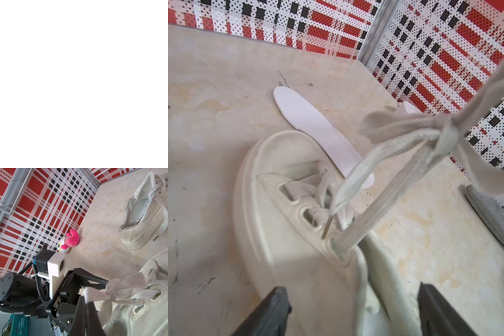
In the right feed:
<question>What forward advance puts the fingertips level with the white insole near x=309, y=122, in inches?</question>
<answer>12.7 inches</answer>
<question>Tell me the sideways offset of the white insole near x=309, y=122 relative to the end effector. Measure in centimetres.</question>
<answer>7.7 centimetres left</answer>
